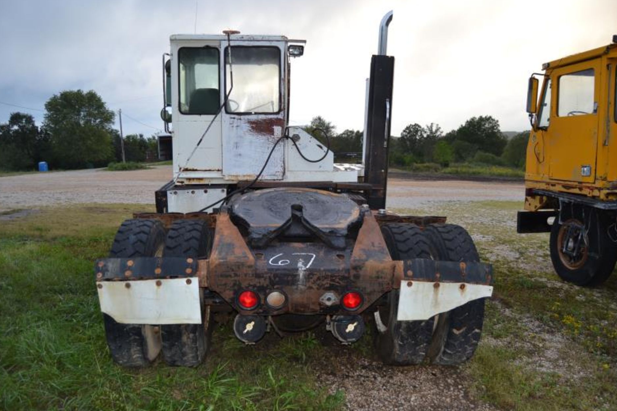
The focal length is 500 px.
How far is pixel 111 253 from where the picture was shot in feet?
11.7

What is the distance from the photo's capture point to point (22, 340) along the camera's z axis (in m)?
4.02

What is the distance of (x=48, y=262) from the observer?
6.77m

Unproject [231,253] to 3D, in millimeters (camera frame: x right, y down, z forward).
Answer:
(-505, 319, 3283)

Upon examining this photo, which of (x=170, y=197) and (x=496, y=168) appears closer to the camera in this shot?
(x=170, y=197)

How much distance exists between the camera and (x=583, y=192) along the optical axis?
6.49m

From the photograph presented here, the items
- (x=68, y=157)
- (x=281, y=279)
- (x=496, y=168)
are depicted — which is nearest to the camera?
(x=281, y=279)

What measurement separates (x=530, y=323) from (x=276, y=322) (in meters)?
2.90

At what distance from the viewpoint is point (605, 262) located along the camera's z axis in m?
6.40

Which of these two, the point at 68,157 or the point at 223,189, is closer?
the point at 223,189

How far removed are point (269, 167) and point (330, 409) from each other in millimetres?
3229

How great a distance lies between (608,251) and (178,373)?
18.2ft

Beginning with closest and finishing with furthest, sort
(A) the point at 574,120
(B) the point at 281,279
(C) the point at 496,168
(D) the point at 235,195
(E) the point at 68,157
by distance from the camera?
(B) the point at 281,279
(D) the point at 235,195
(A) the point at 574,120
(C) the point at 496,168
(E) the point at 68,157

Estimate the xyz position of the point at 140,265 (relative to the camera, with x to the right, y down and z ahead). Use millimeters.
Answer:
(-1091, 390, 3223)

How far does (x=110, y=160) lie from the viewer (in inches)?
2683

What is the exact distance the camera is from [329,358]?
13.6 ft

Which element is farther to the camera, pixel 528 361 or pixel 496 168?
pixel 496 168

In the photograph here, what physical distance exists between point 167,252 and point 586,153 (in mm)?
5495

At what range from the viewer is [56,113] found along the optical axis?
67295 mm

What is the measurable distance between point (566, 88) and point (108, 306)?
6.61m

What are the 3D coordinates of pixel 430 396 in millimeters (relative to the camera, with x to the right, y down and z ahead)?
(875, 1372, 3586)

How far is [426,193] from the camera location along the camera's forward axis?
21513 millimetres

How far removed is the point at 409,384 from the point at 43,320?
3.40m
